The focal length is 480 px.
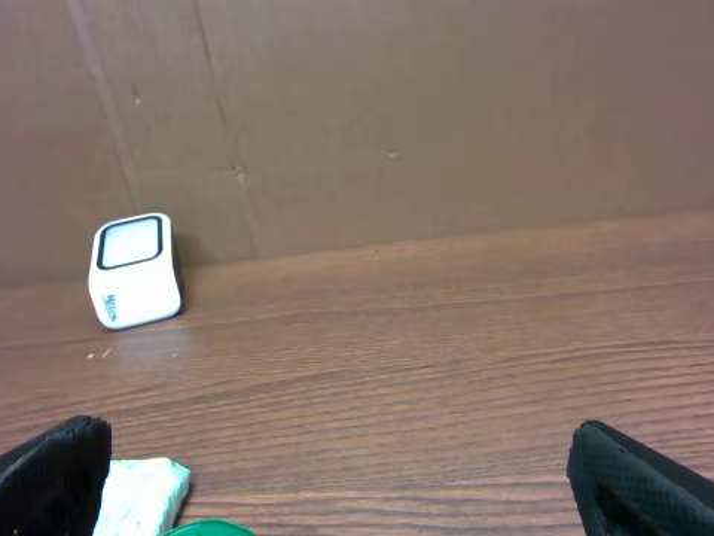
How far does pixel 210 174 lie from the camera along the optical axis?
1.986 ft

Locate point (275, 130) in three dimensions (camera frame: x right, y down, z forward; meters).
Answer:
(-0.098, -0.165, 0.576)

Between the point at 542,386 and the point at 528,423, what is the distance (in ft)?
0.136

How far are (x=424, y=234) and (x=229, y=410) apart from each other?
0.349m

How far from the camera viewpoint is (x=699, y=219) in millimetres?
576

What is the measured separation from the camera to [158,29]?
52.8 centimetres

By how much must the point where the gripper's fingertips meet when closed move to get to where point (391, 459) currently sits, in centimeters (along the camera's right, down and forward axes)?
(2.6, 9.1, 22.3)

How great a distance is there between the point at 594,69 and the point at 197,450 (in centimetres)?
54.7

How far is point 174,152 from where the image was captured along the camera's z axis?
0.594 m

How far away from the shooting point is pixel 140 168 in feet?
1.985

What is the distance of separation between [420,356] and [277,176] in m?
0.309

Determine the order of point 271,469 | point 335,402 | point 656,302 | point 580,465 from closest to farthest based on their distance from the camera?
point 580,465
point 271,469
point 335,402
point 656,302

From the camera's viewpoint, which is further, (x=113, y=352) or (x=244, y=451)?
(x=113, y=352)

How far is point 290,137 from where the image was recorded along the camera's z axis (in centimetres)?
57.9

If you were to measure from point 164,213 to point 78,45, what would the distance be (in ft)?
0.709

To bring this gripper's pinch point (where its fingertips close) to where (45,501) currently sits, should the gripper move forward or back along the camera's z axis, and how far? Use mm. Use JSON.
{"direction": "back", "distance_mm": 19}

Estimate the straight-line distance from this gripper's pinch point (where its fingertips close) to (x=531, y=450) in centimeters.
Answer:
25.8

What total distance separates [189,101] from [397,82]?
0.246m

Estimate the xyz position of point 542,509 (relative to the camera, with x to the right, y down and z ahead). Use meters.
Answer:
(0.104, 0.136, 0.273)

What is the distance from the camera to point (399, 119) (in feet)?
1.856

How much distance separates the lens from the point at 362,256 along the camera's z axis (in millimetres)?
611

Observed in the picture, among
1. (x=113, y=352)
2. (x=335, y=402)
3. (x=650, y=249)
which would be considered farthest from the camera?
(x=650, y=249)

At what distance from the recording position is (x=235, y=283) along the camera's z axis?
1.933ft

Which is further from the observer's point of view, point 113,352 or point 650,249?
point 650,249

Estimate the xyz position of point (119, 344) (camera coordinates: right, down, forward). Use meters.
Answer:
(-0.249, 0.081, 0.497)

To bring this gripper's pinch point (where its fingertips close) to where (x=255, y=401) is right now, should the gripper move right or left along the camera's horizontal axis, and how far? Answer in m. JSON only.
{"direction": "left", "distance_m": 0.079}

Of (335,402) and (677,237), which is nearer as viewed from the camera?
(335,402)
